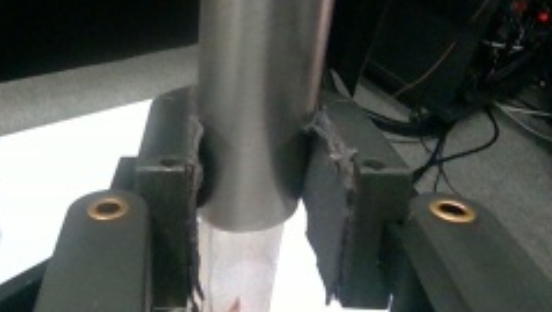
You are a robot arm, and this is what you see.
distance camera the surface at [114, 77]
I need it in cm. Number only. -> 151.9
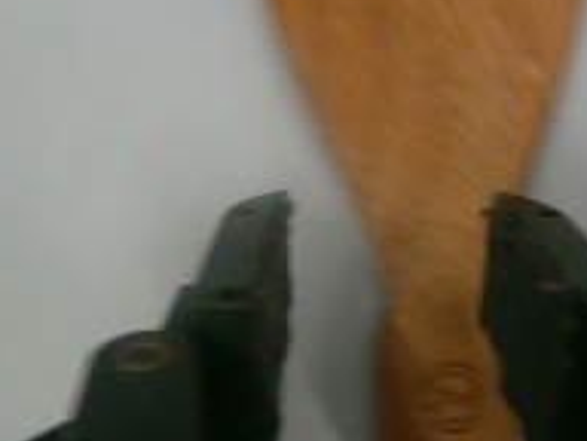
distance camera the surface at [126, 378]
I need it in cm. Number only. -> 6.8
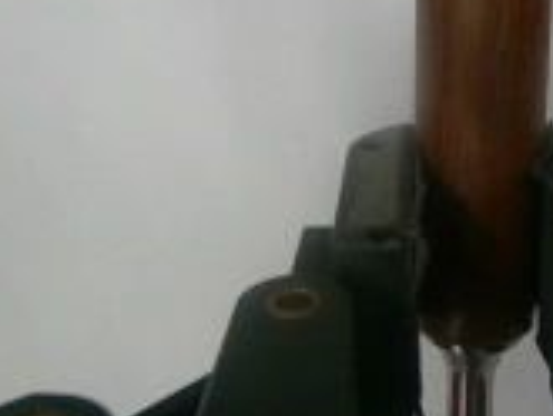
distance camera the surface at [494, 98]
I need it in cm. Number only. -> 8.7
